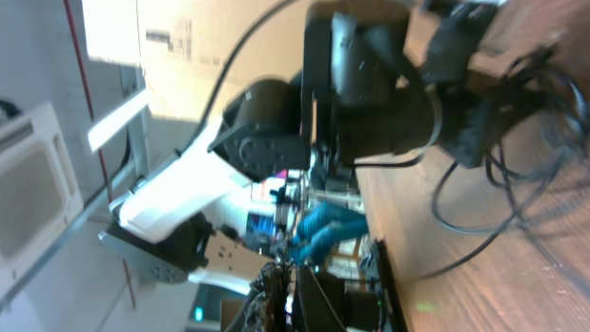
**I need the depth offset of pixel 82,93 relative to pixel 201,183, please. Give it in cm. Round it. Number only.**
253

**Of pixel 570,209 and pixel 33,79, which has the smaller depth?**
pixel 570,209

**How far are pixel 82,93 and pixel 24,141 from each other, in cm? Round it. Number only.**
139

**please estimate depth for pixel 493,279
Give it in cm. Round it. Number only.**
32

**Tell me how far into the scene pixel 24,141 sits, measured from the camera. Give it in cm. Round it. Number only.**
163

**Give the depth of pixel 33,207 relative to the camera. Give it in cm. Round it. Number only.**
176

**Q: distance between pixel 201,183 and pixel 493,279, in cm? Round it. Number only.**
31

**What distance is there between pixel 33,79 and pixel 570,209, in cm? Round it. Number only.**
317

